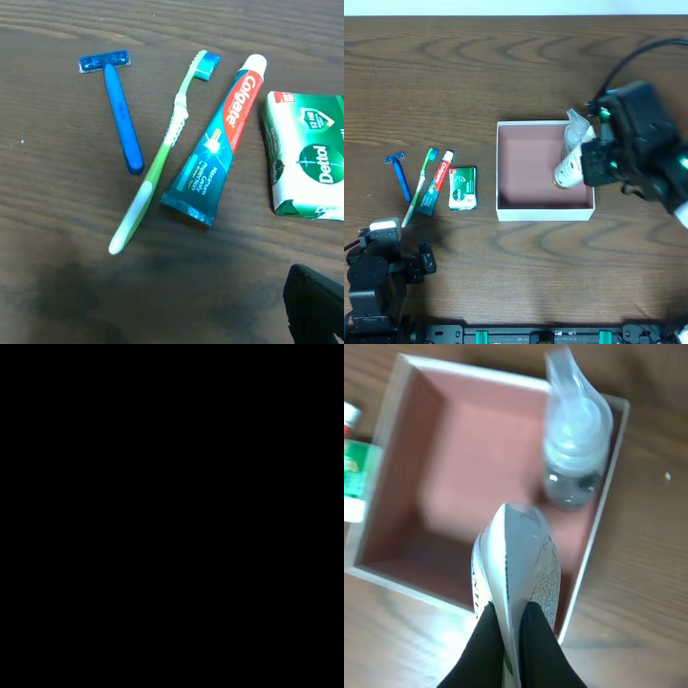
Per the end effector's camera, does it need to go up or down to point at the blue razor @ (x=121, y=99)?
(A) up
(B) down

(A)

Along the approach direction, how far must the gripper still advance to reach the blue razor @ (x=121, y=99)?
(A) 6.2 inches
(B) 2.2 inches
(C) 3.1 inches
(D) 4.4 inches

(A)

